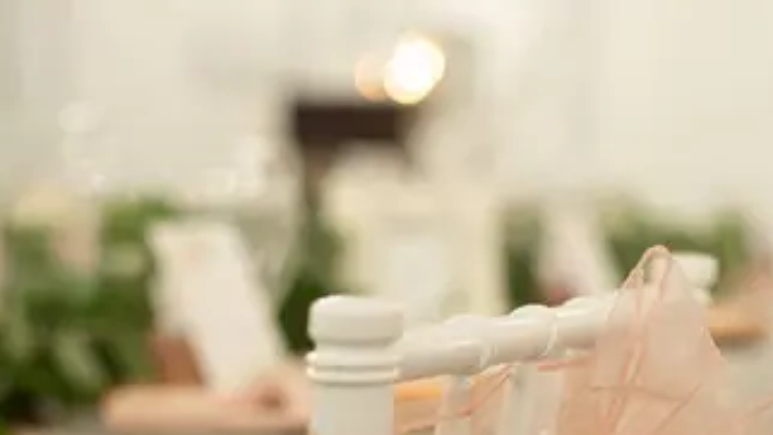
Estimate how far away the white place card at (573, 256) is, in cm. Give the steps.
Endpoints: (567, 200), (567, 298)
True size ~ 10.6 cm
Size in pixels = 298 - 200 = 98 px
Focal length ~ 3220 px
Distance from the camera = focal length * true size / size in pixels = 3220 * 10.6 / 98 = 348.3 cm
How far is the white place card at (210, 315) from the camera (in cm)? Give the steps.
Endpoints: (164, 221), (240, 389)
True size ~ 14.2 cm
Size in pixels = sqrt((240 - 164)**2 + (389 - 221)**2) = 184 px
Distance from the camera = focal length * true size / size in pixels = 3220 * 14.2 / 184 = 248.5 cm
